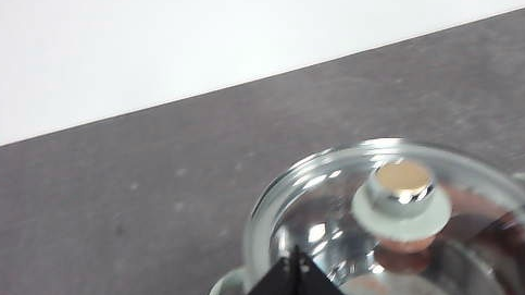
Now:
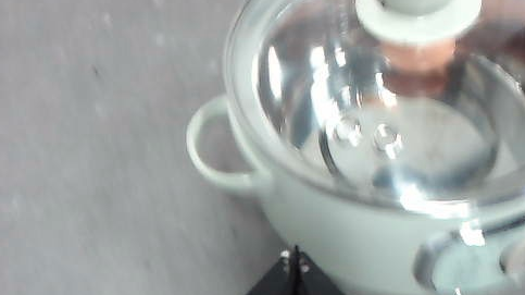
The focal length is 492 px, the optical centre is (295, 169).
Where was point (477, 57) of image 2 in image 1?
[453, 244]
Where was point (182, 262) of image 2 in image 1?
out of view
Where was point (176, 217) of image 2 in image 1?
out of view
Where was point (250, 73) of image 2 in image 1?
[266, 250]
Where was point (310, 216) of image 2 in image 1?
out of view
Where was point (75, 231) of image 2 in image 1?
out of view
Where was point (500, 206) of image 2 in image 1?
out of view
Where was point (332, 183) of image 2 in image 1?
out of view
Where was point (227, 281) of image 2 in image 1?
out of view
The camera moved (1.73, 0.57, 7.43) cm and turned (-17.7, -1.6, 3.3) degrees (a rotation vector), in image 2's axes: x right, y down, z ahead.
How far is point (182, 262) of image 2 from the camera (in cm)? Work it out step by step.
Same point in image 1: out of view, so can't triangulate
Depth ~ 40.7 cm
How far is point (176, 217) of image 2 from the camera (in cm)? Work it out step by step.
Same point in image 1: out of view, so can't triangulate
Depth ~ 43.3 cm
